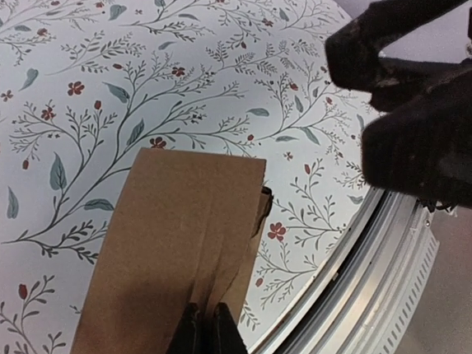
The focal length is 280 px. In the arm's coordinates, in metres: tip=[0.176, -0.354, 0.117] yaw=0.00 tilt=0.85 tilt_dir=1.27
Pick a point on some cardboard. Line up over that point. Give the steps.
Cardboard: pixel (181, 241)
Where the gripper would land: (206, 316)
Gap right in the picture ≈ -0.010 m
Gap up in the picture ≈ 0.028 m
Picture right, in the arm's axes = (cos(yaw), sin(yaw)) = (cos(0.00), sin(0.00)) = (1.000, 0.000)
Picture up, in the arm's axes = (-sin(yaw), cos(yaw)) = (0.000, 1.000)
Move = gap right · picture right + gap up · picture up = -0.010 · (1.000, 0.000) + 0.028 · (0.000, 1.000) = (-0.010, 0.028) m
Target = tip + move = (0.176, -0.354) + (-0.010, 0.028) = (0.166, -0.326) m
Length of the move = √((-0.010)² + 0.028²) = 0.030 m
Lined up to begin with (within 0.02 m)? 0.030 ≥ 0.02, so no
